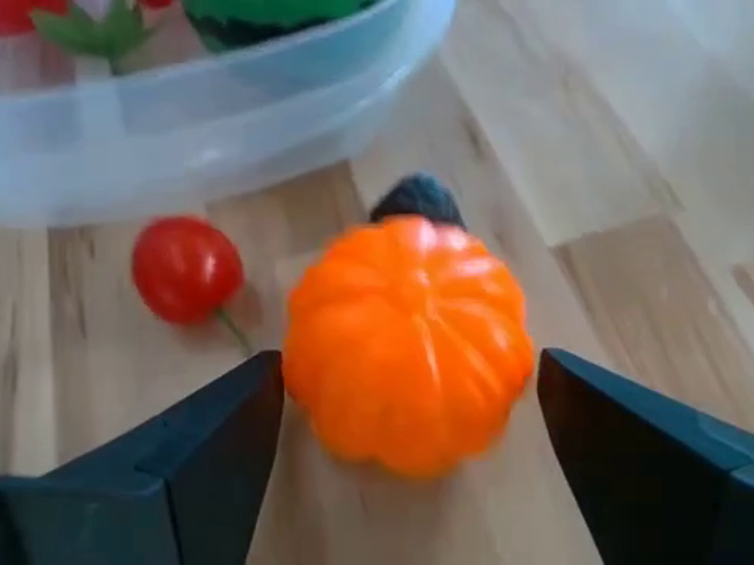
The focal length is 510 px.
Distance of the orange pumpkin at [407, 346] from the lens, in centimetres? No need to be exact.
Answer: 9 centimetres
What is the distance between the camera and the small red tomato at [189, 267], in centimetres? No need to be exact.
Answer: 12 centimetres
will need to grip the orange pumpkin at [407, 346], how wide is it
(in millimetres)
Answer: 50 millimetres
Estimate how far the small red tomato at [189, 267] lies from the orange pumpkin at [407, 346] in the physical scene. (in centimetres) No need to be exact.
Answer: 6 centimetres
